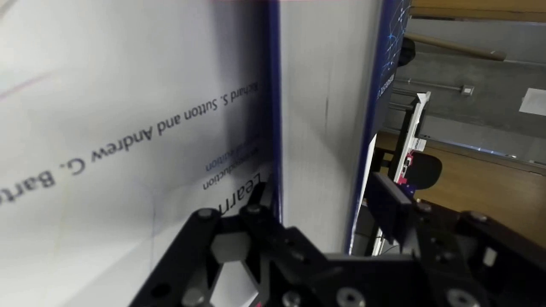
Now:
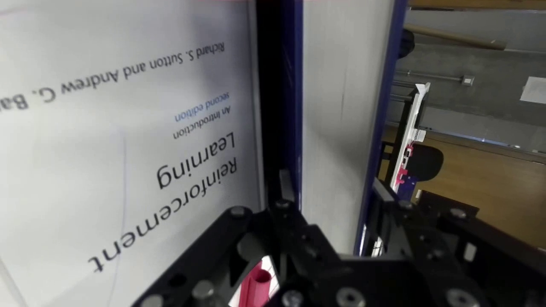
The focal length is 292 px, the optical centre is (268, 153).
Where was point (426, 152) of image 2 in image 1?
[425, 161]
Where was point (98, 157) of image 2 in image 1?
[126, 224]
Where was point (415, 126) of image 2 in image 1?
[416, 135]
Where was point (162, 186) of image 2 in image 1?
hidden
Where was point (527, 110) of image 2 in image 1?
[526, 121]
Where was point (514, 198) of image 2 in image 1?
[511, 208]
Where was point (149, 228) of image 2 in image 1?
hidden
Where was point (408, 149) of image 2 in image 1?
[407, 158]
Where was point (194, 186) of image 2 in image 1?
hidden
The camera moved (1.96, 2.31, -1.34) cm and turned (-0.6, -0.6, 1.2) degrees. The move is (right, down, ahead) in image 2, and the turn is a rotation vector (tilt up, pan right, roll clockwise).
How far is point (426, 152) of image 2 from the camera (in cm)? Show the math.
In image 1: (425, 161)
Lens distortion: small
Corrected for the turn = (425, 161) rotated by (0.6, 0.6, -1.2) degrees = (429, 155)
Disparity in x = 429 − 426 = 3 px, too small to triangulate
Estimated depth ≈ 290.1 cm
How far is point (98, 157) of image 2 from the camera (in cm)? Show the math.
In image 1: (126, 224)
Lens distortion: small
Corrected for the turn = (126, 224) rotated by (0.6, 0.6, -1.2) degrees = (132, 223)
Disparity in y = 223 − 157 = 66 px
Pixels from centre = 223 − 153 = 70 px
Depth = (focal length × move down − pixels from centre × move ahead) ÷ disparity = (292 × 2.31 − 70 × (-1.34)) ÷ 66 = (674.52 − (-93.8)) ÷ 66 = 768.32 ÷ 66 = 11.6 cm
